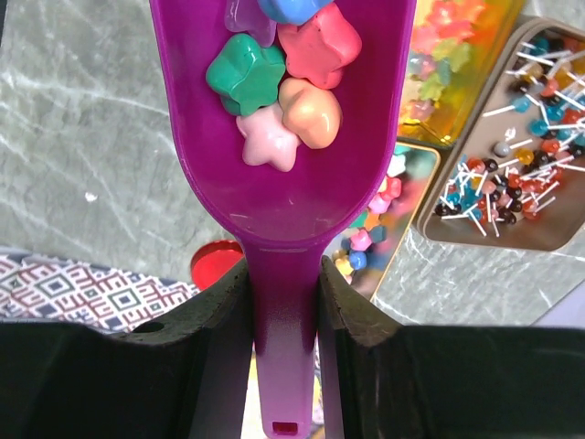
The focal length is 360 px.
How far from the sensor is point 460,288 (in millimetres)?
469

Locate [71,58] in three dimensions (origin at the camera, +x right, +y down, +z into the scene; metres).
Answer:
(-0.152, -0.107, 0.237)

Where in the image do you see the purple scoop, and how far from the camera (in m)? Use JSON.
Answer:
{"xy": [283, 177], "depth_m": 0.117}

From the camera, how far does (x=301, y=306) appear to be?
0.390ft

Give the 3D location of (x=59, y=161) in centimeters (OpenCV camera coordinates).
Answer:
(-18.4, -4.3, 27.3)

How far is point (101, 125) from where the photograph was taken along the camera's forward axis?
0.265 metres

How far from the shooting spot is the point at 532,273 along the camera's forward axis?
1.592 feet

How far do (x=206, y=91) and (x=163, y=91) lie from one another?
0.181 meters

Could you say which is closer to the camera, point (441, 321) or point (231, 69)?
point (231, 69)

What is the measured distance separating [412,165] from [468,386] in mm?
300

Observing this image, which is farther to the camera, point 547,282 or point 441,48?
point 547,282

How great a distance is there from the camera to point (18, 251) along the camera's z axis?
1.001 ft

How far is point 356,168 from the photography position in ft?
0.345

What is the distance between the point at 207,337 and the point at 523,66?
340 mm

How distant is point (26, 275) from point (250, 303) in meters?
0.299

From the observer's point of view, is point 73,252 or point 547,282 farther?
point 547,282

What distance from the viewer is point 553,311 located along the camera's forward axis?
55.5cm

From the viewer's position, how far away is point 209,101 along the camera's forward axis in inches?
4.16
